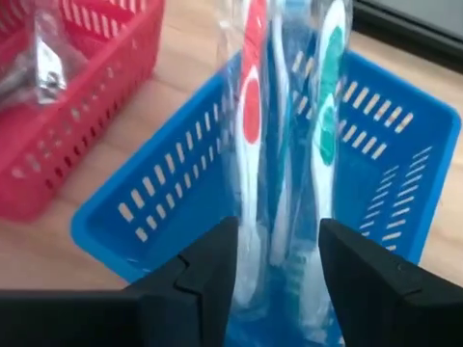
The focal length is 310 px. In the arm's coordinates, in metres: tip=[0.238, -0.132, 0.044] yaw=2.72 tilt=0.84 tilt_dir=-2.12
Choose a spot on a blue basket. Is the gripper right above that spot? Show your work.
Blue basket: at (384, 126)
Where the gripper would land: (270, 250)
Error right in the image ≈ 0.070 m
Error up in the image ≈ 0.078 m
Image right, in the arm's axes = (cos(yaw), sin(yaw)) = (cos(2.72), sin(2.72)) = (-0.912, 0.409)
Image up, in the arm's axes = (-sin(yaw), cos(yaw)) = (-0.409, -0.912)
Move = error right × image right + error up × image up = 0.070 × (-0.912, 0.409) + 0.078 × (-0.409, -0.912) = (-0.096, -0.043) m
New position = tip + move = (0.238, -0.132) + (-0.096, -0.043) = (0.142, -0.175) m
Length of the move = √((-0.096)² + (-0.043)²) = 0.105 m
Lined up (within 0.02 m)? 0.105 ≥ 0.02, so no
